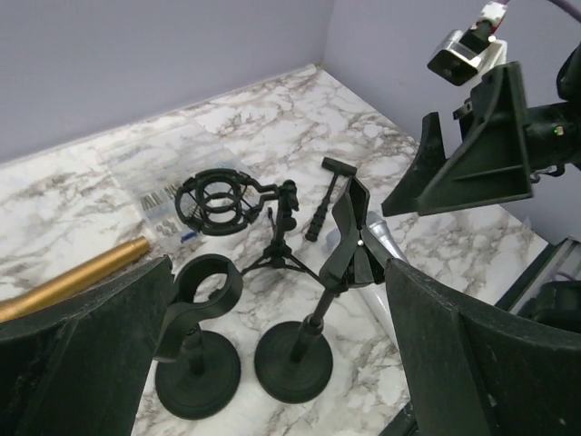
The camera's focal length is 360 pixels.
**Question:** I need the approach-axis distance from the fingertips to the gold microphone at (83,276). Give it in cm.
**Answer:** Estimated 17.6cm.

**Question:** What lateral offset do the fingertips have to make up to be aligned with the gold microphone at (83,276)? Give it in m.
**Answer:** Roughly 0.285m to the left for the gold microphone at (83,276).

